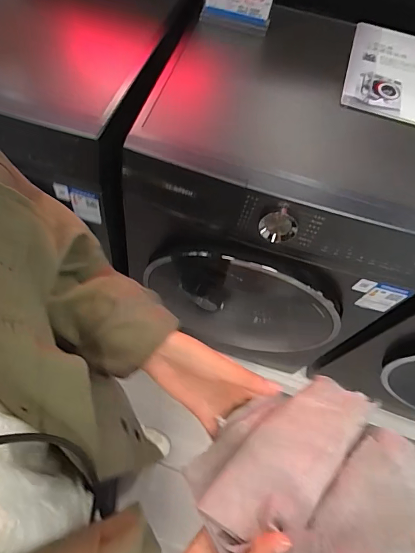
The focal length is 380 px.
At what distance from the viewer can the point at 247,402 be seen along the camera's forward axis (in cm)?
36.6

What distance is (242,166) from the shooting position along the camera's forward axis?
0.637m

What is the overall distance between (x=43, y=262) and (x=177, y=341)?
142mm

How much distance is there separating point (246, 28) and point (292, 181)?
453 mm

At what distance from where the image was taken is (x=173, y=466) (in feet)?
4.324

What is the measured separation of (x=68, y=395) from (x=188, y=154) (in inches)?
19.12

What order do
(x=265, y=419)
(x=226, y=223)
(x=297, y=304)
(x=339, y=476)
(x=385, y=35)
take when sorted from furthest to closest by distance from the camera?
1. (x=297, y=304)
2. (x=385, y=35)
3. (x=226, y=223)
4. (x=265, y=419)
5. (x=339, y=476)

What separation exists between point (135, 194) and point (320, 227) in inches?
13.31

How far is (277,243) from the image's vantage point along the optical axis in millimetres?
701

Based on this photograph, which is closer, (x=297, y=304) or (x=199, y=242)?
(x=199, y=242)

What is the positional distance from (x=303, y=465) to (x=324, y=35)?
0.878m

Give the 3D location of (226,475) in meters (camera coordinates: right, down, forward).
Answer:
(0.014, 0.159, 0.316)

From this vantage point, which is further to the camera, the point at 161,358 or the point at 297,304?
the point at 297,304

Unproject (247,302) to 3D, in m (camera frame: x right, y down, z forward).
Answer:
(0.118, 0.079, 1.186)

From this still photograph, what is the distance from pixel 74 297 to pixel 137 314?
6.6 centimetres

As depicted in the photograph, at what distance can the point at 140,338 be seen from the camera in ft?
1.161

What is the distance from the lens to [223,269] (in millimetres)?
1079

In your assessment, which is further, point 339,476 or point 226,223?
point 226,223

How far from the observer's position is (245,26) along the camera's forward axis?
855 millimetres

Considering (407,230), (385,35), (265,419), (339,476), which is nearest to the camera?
(339,476)

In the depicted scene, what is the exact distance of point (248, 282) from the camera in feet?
3.613

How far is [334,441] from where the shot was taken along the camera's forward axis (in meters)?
0.317

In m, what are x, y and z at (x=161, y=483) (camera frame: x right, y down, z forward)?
(-0.157, 0.686, 1.291)
